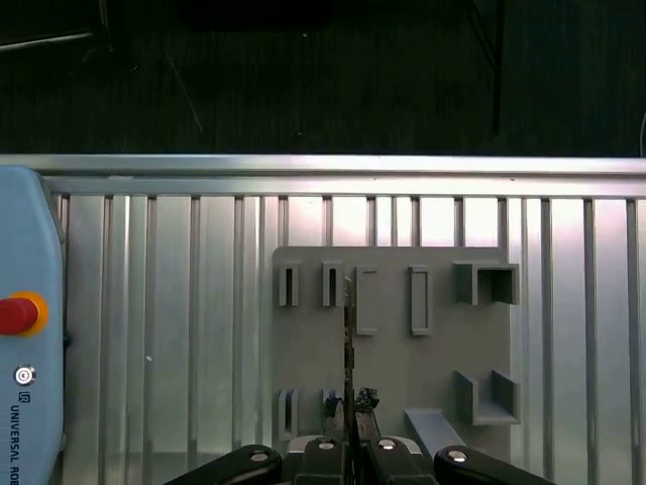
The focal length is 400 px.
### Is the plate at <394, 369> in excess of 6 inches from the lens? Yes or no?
Yes.

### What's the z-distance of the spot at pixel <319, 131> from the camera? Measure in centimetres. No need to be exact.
116 centimetres.

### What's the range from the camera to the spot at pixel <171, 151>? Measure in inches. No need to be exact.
46 inches.

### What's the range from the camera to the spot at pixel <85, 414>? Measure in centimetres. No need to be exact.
35 centimetres.

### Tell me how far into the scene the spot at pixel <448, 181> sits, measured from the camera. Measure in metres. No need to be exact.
0.36 metres.

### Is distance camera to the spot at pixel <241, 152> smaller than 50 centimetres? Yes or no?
No.

